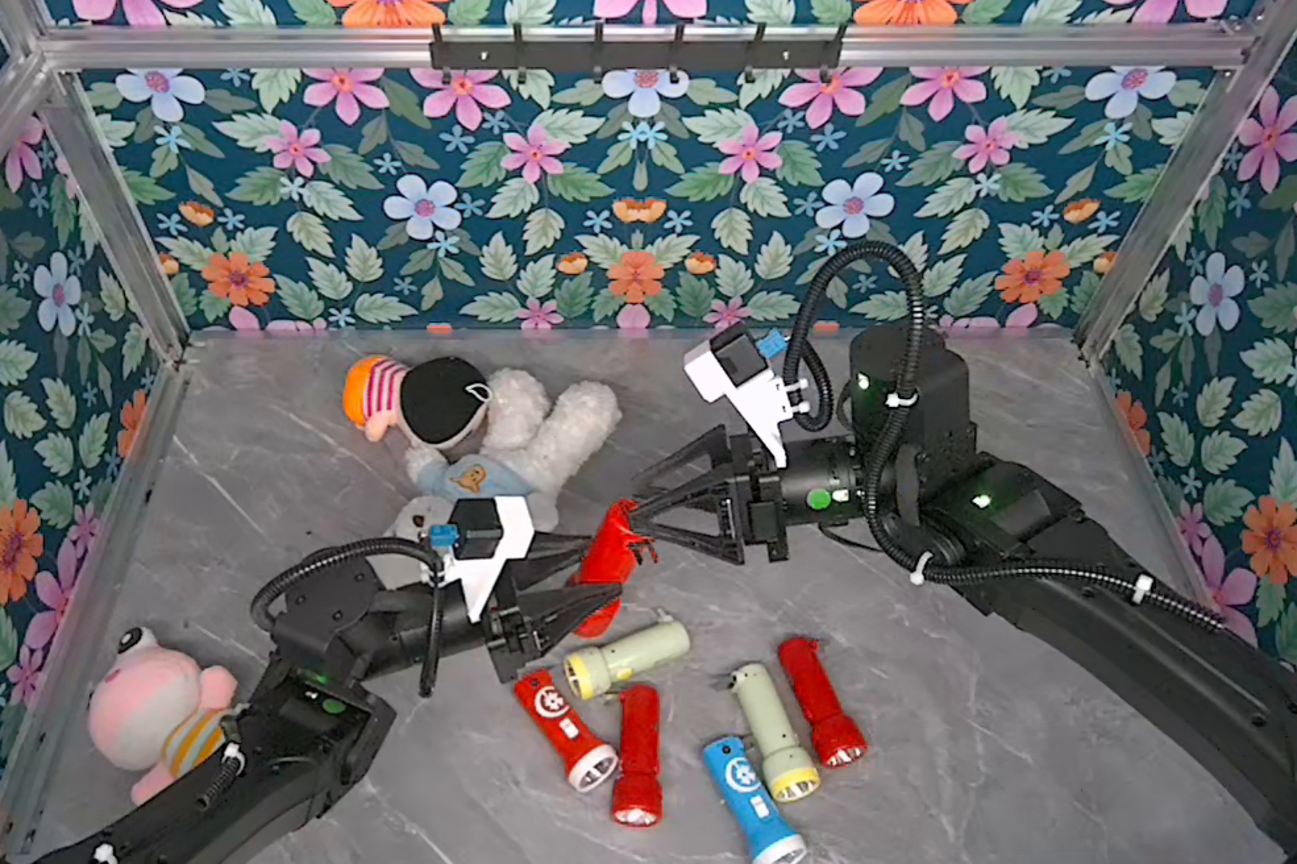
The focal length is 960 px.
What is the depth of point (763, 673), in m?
0.916
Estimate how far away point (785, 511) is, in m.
0.631
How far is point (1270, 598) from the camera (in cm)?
96.8
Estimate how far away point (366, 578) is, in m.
0.601
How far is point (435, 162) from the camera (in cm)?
106.8
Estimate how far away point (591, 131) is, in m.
1.047
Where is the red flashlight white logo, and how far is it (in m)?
(590, 765), 0.844 m
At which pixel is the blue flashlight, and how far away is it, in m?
(777, 851), 0.795 m
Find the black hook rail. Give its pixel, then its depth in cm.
(514, 55), 93.5 cm
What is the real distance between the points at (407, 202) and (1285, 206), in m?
0.903
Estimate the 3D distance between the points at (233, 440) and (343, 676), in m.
0.589
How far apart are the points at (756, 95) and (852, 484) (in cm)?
54.0
